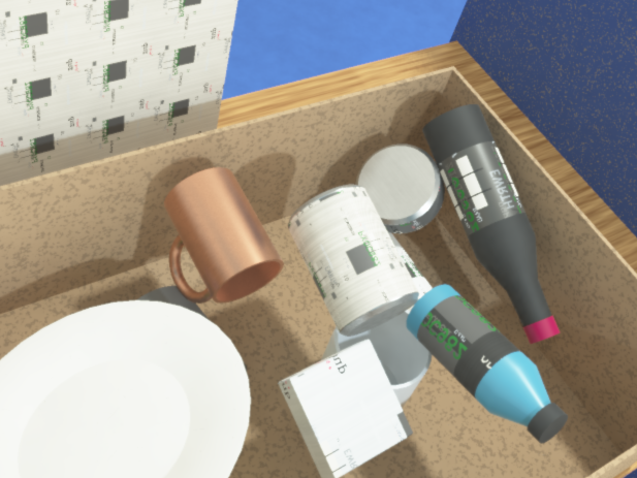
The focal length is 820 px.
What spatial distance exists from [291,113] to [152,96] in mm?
126

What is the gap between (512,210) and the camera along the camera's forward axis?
75.8cm

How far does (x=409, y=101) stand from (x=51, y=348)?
420 millimetres

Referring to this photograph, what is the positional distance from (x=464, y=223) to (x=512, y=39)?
388 mm

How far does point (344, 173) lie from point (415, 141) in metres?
0.093

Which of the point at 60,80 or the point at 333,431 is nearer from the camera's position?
the point at 333,431

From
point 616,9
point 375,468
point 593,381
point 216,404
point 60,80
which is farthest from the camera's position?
point 616,9

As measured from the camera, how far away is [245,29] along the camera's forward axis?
2.291 meters

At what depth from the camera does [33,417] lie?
0.619 meters

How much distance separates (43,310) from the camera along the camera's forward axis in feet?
2.488

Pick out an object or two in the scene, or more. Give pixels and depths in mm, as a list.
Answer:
- can [403,187]: 790 mm
- mug [219,237]: 657 mm
- box [345,410]: 631 mm

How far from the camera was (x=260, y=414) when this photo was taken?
741 millimetres

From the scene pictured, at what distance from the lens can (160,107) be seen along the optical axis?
76.1cm

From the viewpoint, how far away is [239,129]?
720 mm

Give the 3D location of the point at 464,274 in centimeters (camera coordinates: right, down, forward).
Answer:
(15.9, 3.8, 89.0)

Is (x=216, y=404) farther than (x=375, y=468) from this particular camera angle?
No

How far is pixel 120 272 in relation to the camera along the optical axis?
79.7cm

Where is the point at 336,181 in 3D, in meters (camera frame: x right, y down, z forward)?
(0.019, -0.062, 0.881)
